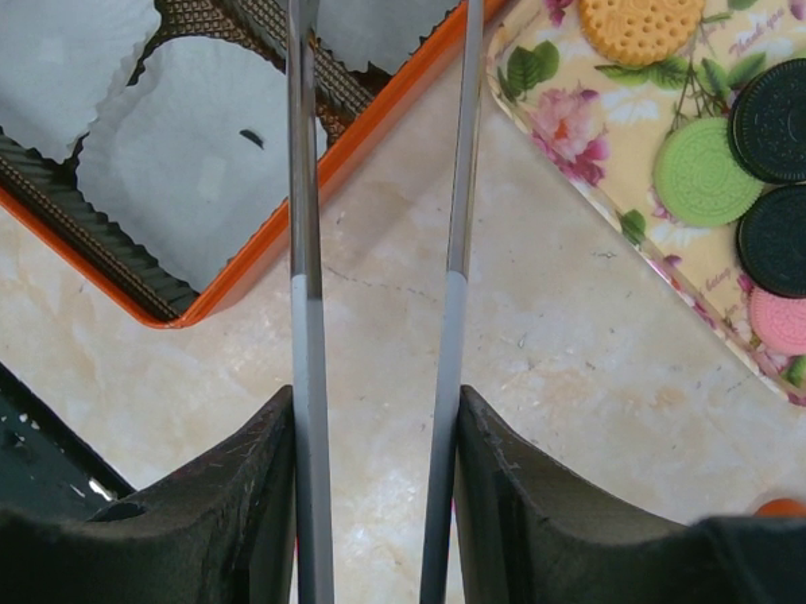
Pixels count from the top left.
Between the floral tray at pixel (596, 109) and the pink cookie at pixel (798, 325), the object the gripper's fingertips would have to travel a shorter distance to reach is the floral tray.
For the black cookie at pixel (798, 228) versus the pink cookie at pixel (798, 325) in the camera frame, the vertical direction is up.
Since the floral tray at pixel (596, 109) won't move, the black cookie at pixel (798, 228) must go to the left in the image to meet it.
